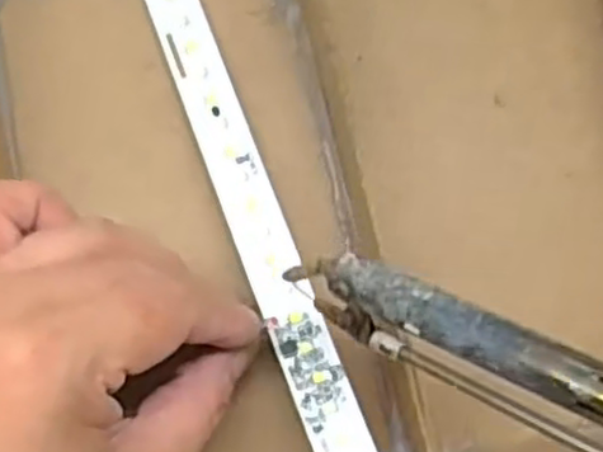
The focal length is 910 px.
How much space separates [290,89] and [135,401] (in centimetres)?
12.5

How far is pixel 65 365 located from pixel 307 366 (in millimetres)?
88

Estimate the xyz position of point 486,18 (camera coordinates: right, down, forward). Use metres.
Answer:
(0.065, -0.072, 0.326)

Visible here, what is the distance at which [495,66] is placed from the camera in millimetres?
324

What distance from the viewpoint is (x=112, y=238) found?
25.8 cm

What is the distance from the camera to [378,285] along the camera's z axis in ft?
0.73

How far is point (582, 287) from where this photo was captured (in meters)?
0.31

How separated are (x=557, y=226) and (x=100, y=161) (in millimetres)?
157

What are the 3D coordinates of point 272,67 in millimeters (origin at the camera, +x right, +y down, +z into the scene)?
(-10, -54, 317)

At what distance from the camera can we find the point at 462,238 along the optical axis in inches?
12.20

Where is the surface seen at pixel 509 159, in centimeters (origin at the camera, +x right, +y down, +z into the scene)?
(7.2, -2.3, 31.8)

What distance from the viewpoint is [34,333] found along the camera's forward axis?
20.6 cm

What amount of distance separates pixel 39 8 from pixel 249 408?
15.3 centimetres

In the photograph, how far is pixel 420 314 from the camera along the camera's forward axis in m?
0.21

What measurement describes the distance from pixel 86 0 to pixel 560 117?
0.17 meters

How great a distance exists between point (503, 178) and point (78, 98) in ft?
0.48

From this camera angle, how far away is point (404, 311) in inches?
8.50

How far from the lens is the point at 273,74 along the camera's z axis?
317 mm
